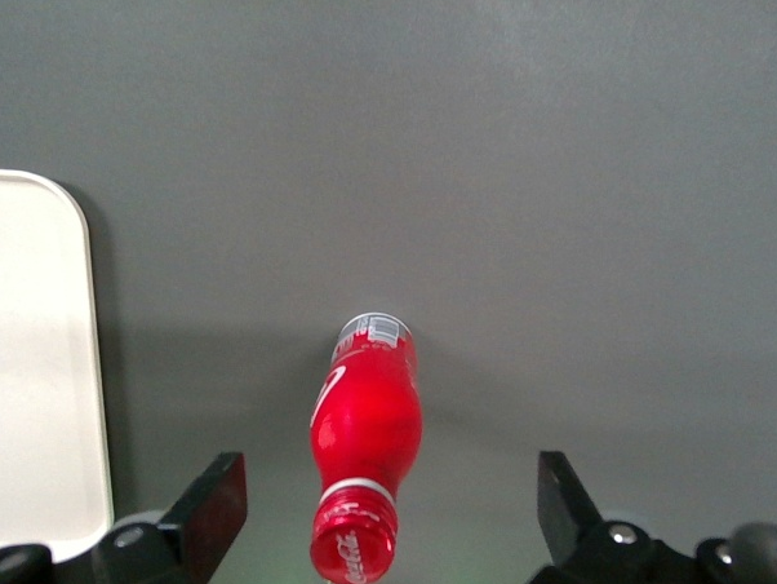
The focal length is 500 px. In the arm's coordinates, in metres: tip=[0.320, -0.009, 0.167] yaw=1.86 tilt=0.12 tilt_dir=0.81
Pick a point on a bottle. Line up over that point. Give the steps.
Bottle: at (365, 455)
Where the gripper would land: (387, 383)
Error right in the picture: about -0.009 m
Error up in the picture: about -0.015 m
Picture right, in the arm's axes = (cos(yaw), sin(yaw)) = (cos(1.86), sin(1.86)) = (-0.285, 0.958)
Picture up, in the arm's axes = (-sin(yaw), cos(yaw)) = (-0.958, -0.285)
Move = error right * picture right + error up * picture up = -0.009 * (-0.285, 0.958) + (-0.015) * (-0.958, -0.285) = (0.017, -0.004) m
Target = tip + move = (0.320, -0.009) + (0.017, -0.004) = (0.337, -0.013) m
Length of the move = sqrt(0.017^2 + (-0.004)^2) = 0.017 m
Already lined up (within 0.02 m)? 0.017 < 0.02, so yes
